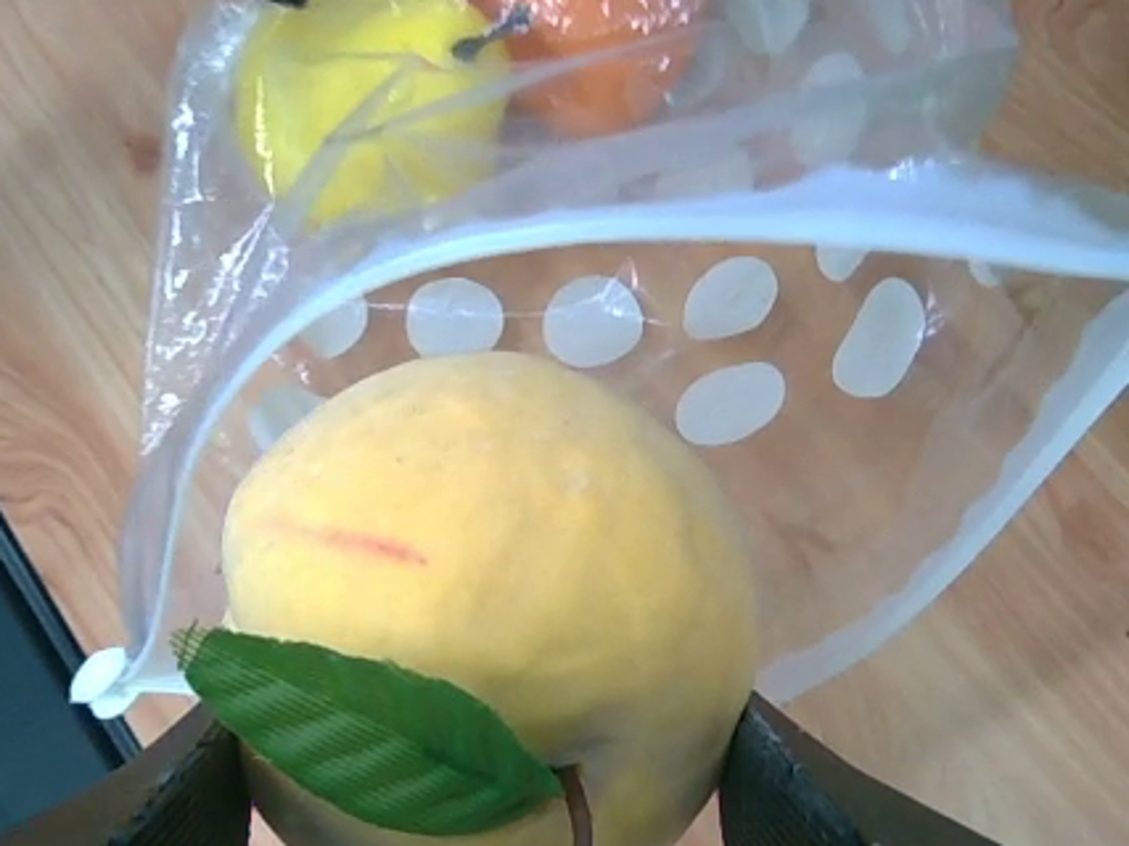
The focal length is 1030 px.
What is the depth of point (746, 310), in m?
0.29
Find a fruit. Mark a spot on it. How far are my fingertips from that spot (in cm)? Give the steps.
Where the fingertips would meet: pixel (496, 709), depth ≈ 14.9 cm
Fruit: pixel (352, 64), depth ≈ 25.4 cm
Forward = object depth - fingertip depth = 25.4 - 14.9 = 10.5 cm
Right of the fingertips ≈ -3.7 cm
Down from the fingertips ≈ -14.6 cm
Straight-line distance = sqrt(forward^2 + right^2 + down^2) = sqrt(10.5^2 + (-3.7)^2 + (-14.6)^2) = 18.4 cm
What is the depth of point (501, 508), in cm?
11.8
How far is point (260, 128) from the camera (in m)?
0.26
